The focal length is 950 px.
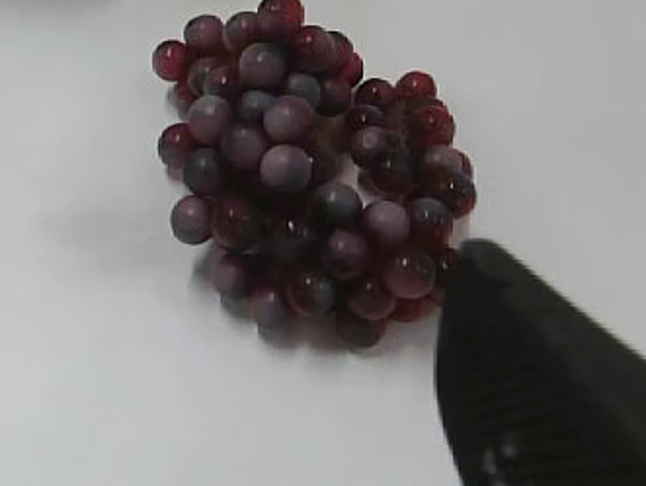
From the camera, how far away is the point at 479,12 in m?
0.430

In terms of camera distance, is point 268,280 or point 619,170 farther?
point 619,170

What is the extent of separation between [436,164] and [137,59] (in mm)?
150

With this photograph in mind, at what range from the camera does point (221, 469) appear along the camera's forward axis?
328 mm

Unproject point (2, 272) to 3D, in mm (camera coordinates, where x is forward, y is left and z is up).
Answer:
(364, 123, -12)

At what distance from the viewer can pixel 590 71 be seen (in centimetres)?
41.2

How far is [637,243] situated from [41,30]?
26.6 centimetres

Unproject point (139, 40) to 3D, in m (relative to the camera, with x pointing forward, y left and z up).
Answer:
(0.421, 0.082, 0.091)

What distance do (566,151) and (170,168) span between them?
157mm

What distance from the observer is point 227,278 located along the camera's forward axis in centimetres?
33.8

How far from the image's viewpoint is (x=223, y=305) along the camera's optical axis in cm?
35.6

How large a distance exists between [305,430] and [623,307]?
121 mm

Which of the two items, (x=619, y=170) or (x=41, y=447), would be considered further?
(x=619, y=170)

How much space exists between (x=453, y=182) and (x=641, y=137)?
9.7 cm

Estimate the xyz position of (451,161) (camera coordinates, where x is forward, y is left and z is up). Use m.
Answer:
(0.348, -0.046, 0.029)

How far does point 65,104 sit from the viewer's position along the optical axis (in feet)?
1.317

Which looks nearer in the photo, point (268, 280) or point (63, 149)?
point (268, 280)

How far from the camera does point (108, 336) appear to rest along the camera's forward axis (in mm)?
351

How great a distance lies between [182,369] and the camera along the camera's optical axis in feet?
1.132

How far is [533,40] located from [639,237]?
101 mm

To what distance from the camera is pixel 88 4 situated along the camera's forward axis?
43.2 centimetres
